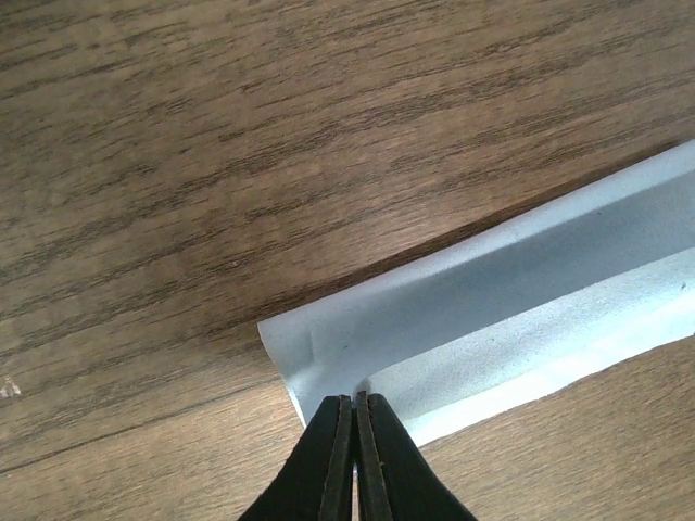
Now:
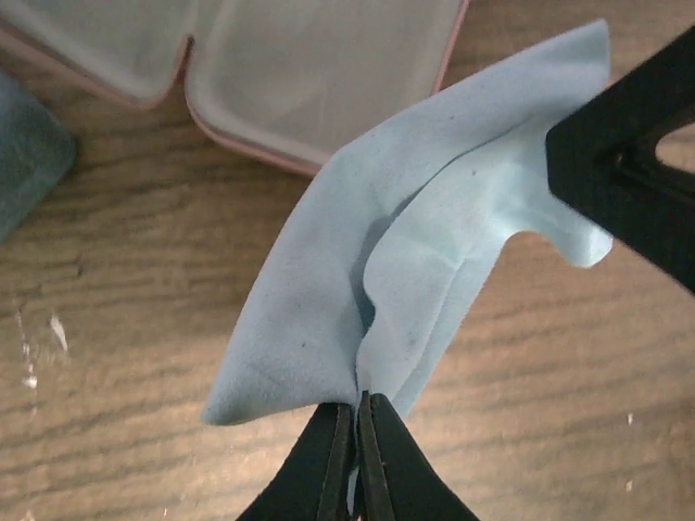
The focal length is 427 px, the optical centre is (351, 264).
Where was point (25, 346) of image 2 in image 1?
out of view
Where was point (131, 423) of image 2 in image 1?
[101, 249]
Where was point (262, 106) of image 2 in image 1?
out of view
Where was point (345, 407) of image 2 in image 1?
on the gripper
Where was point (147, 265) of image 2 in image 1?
[61, 23]
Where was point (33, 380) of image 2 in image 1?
out of view
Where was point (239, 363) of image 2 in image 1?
moved
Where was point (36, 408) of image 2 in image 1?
out of view
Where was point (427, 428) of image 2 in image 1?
[473, 199]
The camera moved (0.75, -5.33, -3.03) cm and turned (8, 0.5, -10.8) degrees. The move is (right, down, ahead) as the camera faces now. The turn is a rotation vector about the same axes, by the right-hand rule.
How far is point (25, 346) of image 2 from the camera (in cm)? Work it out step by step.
Match in image 1: out of view, so can't triangulate
Estimated depth ≈ 13.2 cm
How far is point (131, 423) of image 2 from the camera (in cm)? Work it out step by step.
Match in image 1: (101, 249)
Lens distortion: small
Corrected for the turn = (101, 249) rotated by (-8, -0.5, 10.8) degrees = (98, 261)
Parallax in y = 261 − 423 = -162 px
Pixels from centre = 261 − 264 = -3 px
Depth = (focal length × move down − pixels from centre × move ahead) / parallax = (427 × (-5.33) − (-3) × (-3.03)) / (-162) = (-2275.91 − 9.09) / (-162) = -2285 / (-162) = 14.1 cm
